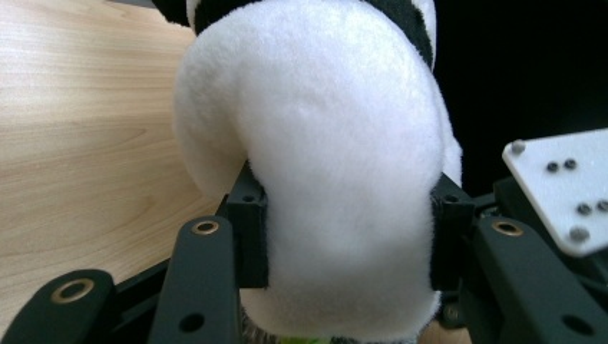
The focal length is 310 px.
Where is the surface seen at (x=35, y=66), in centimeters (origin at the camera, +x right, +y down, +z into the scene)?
(-19.9, -7.8, 23.0)

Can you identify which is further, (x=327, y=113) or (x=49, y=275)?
(x=49, y=275)

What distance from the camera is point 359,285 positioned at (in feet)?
0.265

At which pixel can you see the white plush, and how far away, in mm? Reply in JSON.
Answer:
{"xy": [337, 156], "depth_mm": 79}

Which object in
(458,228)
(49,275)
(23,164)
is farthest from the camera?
(23,164)

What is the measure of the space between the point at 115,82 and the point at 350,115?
0.258m

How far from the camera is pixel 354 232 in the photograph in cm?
8.0

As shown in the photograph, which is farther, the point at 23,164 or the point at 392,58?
the point at 23,164

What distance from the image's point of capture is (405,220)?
0.079 meters

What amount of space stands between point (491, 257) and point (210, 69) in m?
0.084

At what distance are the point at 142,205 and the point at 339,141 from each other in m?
0.175

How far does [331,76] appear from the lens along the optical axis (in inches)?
3.11

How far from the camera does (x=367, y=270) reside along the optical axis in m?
0.080

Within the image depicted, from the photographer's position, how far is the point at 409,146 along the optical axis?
3.13 inches

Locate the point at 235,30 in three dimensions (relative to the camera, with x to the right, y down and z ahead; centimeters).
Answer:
(-1.8, -3.9, 8.5)

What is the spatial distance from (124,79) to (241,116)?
0.780ft

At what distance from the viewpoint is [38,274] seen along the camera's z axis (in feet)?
0.505

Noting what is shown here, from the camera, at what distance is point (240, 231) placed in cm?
7.9
